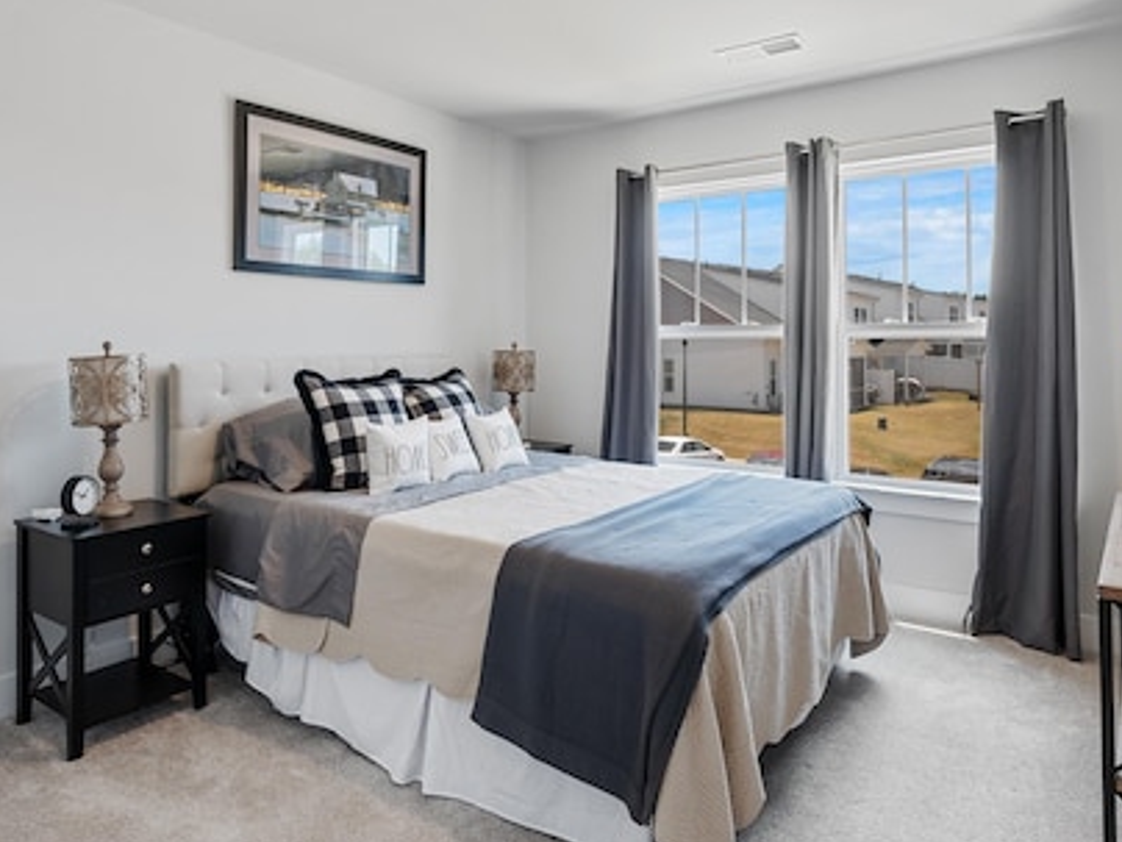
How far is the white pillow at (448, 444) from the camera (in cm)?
350.0
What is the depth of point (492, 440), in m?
3.760
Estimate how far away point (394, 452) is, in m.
3.223
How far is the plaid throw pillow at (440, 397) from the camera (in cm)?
381.8
